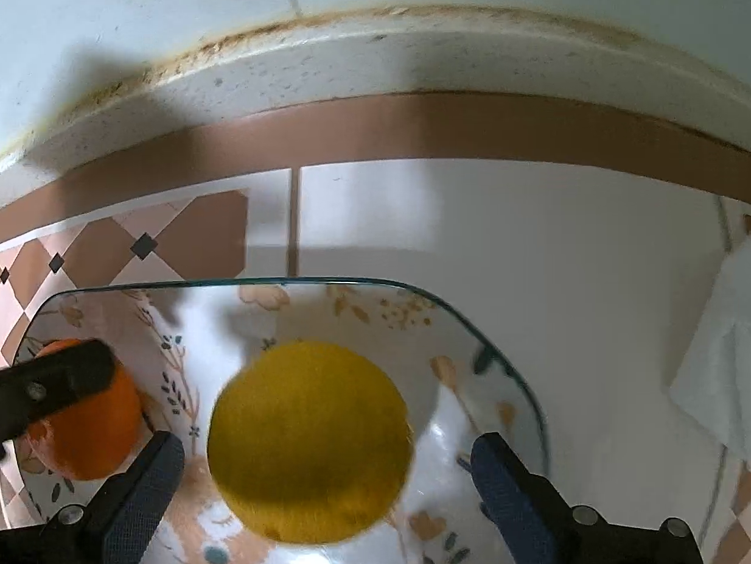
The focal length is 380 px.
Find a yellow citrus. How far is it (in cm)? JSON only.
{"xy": [309, 443], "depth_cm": 8.6}
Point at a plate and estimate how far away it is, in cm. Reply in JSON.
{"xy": [524, 393], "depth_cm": 10.6}
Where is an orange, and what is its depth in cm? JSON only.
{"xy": [98, 435], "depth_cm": 12.9}
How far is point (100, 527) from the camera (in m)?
0.063
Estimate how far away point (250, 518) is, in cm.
9.2
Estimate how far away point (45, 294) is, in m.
0.201
